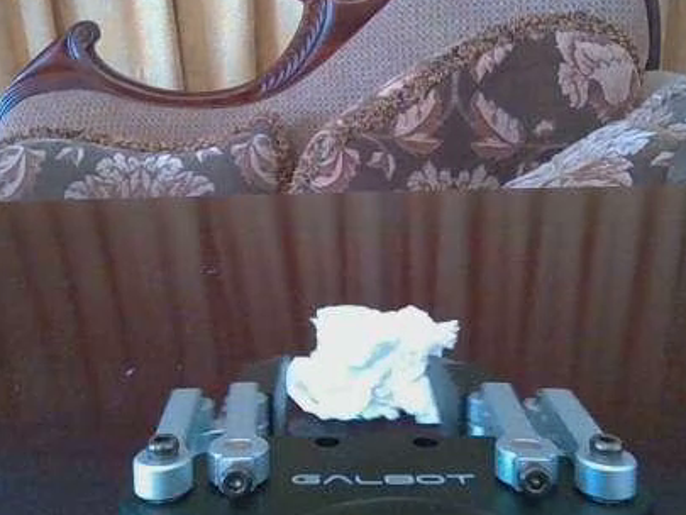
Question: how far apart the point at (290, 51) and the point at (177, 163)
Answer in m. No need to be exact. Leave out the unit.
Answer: 0.40

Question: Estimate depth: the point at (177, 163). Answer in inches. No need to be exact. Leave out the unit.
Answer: 57

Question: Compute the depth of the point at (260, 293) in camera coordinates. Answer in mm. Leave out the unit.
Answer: 334

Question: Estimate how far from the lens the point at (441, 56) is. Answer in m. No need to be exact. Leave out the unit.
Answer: 1.33

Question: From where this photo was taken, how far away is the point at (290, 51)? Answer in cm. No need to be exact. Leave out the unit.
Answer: 159

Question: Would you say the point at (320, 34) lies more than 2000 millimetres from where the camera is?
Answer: no

